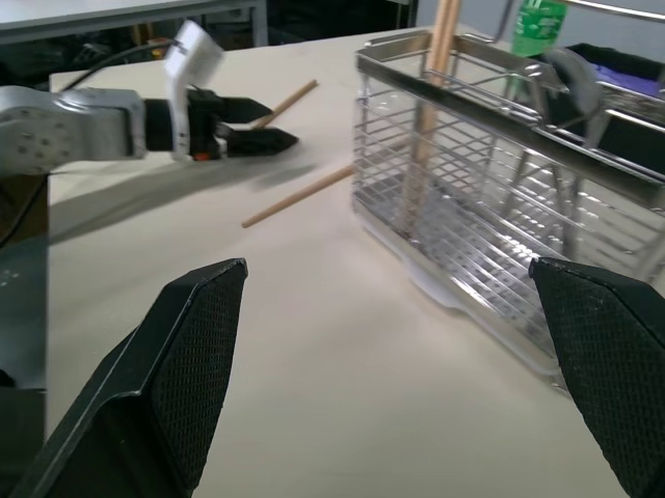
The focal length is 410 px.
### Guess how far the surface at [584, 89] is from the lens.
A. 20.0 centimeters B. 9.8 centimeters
A

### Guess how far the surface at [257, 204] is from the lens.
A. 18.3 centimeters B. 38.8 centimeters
B

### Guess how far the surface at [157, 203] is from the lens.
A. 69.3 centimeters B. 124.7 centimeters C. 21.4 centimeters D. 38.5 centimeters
D

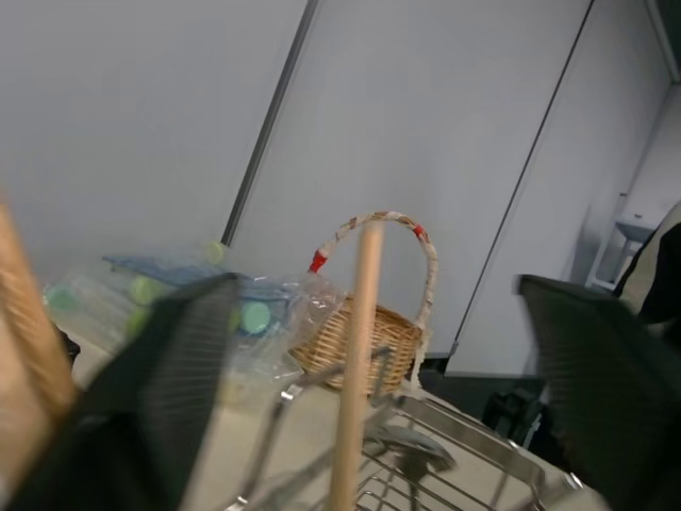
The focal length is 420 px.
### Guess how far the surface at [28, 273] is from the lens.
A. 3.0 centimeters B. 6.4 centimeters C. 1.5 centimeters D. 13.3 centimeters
B

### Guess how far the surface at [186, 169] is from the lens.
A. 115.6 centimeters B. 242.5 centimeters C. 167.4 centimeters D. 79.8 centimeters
D

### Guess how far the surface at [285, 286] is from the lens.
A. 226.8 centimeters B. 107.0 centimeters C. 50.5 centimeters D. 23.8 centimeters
C

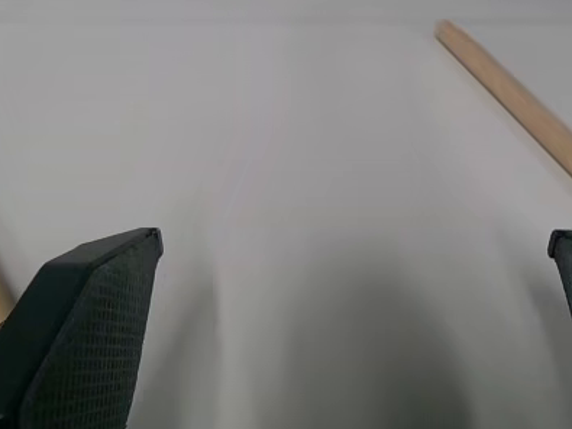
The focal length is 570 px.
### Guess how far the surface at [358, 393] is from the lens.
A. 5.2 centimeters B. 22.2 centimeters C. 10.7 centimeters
C

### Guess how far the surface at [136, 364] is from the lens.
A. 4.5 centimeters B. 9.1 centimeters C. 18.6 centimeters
B

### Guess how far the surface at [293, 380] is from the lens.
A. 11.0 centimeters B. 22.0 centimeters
A

